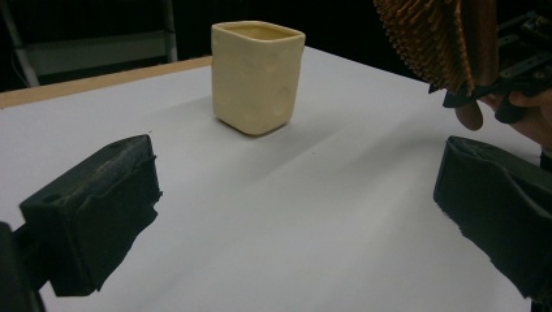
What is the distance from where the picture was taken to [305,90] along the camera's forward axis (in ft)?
1.55

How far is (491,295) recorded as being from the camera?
19.8cm

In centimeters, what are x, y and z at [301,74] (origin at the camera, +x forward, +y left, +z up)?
(53.6, -4.8, 15.5)

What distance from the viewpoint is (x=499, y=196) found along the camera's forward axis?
0.07 meters

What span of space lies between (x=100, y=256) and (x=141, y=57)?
1904mm

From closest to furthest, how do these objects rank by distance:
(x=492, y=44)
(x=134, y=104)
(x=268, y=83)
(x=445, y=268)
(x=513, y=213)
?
(x=513, y=213)
(x=492, y=44)
(x=445, y=268)
(x=268, y=83)
(x=134, y=104)

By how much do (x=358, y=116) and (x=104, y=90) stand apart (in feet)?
1.19

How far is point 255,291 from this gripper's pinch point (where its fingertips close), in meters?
0.12

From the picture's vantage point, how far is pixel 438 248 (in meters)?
0.23

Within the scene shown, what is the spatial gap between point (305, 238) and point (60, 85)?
1.414 ft

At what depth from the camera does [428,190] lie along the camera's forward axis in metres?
0.29

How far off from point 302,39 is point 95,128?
0.25 meters

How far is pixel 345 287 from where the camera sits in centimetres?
19.0

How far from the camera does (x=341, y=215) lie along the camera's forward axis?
246 millimetres

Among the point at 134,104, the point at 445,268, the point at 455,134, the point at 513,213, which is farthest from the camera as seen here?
the point at 455,134

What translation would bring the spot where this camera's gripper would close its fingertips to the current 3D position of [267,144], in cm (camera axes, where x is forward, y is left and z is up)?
(21.6, 1.4, 0.8)

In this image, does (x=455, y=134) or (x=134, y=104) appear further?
(x=455, y=134)

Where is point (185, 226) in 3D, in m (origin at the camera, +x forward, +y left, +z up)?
(0.216, 0.069, -0.054)

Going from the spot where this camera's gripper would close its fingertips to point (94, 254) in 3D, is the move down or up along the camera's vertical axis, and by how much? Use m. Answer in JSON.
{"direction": "down", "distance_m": 0.027}

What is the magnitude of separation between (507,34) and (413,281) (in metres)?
0.25

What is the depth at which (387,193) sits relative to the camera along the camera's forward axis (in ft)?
0.91

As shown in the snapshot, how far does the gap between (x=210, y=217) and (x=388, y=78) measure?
1.614 feet

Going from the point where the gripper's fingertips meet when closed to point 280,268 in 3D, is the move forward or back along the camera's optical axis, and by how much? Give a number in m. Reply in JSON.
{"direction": "forward", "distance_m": 0.088}

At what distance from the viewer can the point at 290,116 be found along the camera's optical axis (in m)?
0.36

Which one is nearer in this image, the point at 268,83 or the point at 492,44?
the point at 492,44

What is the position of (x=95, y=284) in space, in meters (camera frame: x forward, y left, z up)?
(0.064, 0.041, -0.029)

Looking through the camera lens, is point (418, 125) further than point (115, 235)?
Yes
